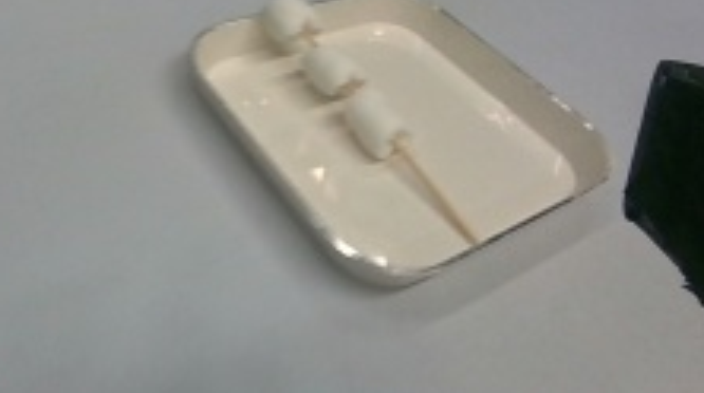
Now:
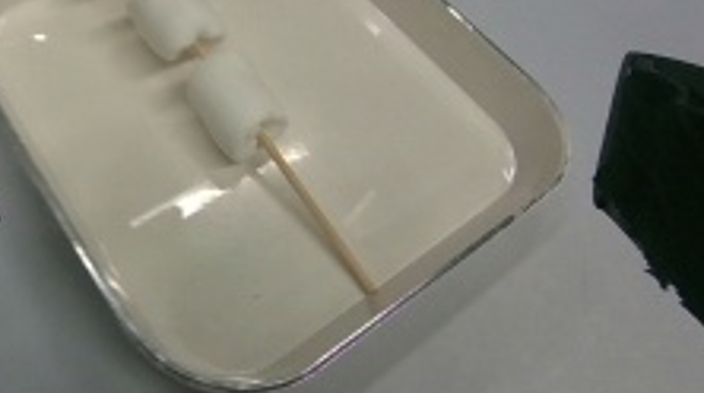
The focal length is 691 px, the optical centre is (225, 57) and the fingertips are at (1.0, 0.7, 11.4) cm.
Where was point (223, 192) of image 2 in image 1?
[372, 178]
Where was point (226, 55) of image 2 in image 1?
[370, 90]
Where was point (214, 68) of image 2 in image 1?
[362, 98]
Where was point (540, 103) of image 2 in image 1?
[588, 131]
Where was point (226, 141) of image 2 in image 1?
[373, 144]
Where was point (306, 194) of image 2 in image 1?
[428, 182]
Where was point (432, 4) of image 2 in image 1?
[507, 69]
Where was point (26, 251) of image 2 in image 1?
[248, 204]
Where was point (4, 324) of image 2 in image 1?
[242, 241]
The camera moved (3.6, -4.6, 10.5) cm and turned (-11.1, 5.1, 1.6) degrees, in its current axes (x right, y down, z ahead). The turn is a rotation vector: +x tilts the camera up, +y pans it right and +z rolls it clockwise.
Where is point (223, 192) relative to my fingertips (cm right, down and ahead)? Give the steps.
Match in image 1: (372, 178)
Lens distortion: small
Corrected for the turn = (372, 178) rotated by (11.1, -5.1, -1.6) degrees = (308, 39)
Parallax in y = 39 − 192 = -153 px
Pixels from centre = 39 − 57 = -18 px
Depth = (focal length × move down − pixels from centre × move ahead) ÷ parallax = (691 × (-4.6) − (-18) × 10.5) ÷ (-153) = (-3178.6 − (-189)) ÷ (-153) = -2989.6 ÷ (-153) = 19.5 cm
Right of the camera = (x − centre x) × depth ÷ focal length = (223 − 225) × 19.5 ÷ 691 = -0.1 cm
Down from the camera = (y − centre y) × depth ÷ focal length = (192 − 57) × 19.5 ÷ 691 = 3.8 cm
From the fingertips = (right, down, depth) − fingertips = (-0.1, 3.8, 19.5) − (1.0, 0.7, 11.4) = (-1.1, 3.1, 8.1) cm
Is that point where the fingertips would close? no
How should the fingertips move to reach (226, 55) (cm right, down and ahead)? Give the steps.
Match in image 1: (370, 90)
Lens distortion: small
Corrected for the turn = (370, 90) rotated by (11.1, -5.1, -1.6) degrees = (307, -47)
Parallax in y = -47 − 55 = -102 px
Pixels from centre = -47 − 57 = -104 px
Depth = (focal length × move down − pixels from centre × move ahead) ÷ parallax = (691 × (-4.6) − (-104) × 10.5) ÷ (-102) = (-3178.6 − (-1092)) ÷ (-102) = -2086.6 ÷ (-102) = 20.5 cm
Right of the camera = (x − centre x) × depth ÷ focal length = (226 − 225) × 20.5 ÷ 691 = 0.0 cm
Down from the camera = (y − centre y) × depth ÷ focal length = (55 − 57) × 20.5 ÷ 691 = -0.1 cm
From the fingertips = (right, down, depth) − fingertips = (0.0, -0.1, 20.5) − (1.0, 0.7, 11.4) = (-1.0, -0.8, 9.1) cm
Is that point where the fingertips would close? no
